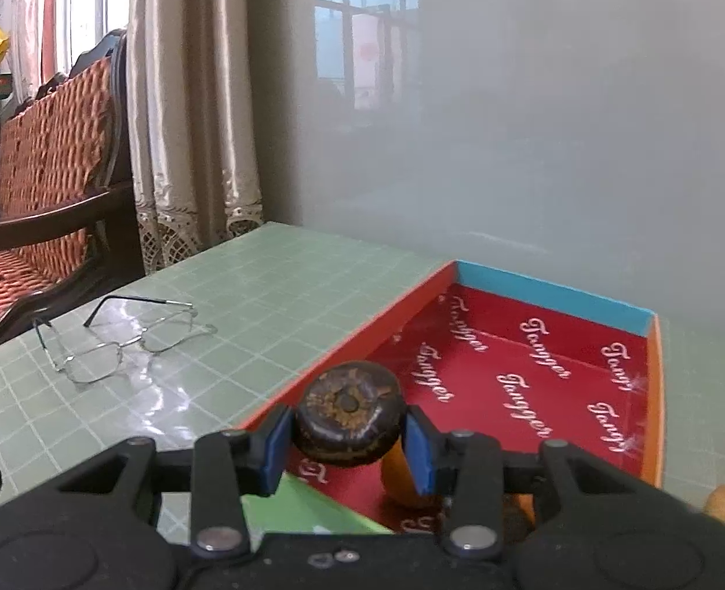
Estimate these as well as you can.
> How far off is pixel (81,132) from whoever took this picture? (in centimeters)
~71.1 cm
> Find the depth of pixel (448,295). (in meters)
~0.333 m
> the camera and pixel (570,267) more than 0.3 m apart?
yes
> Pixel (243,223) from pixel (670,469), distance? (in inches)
~24.4 in
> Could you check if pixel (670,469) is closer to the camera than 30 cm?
yes
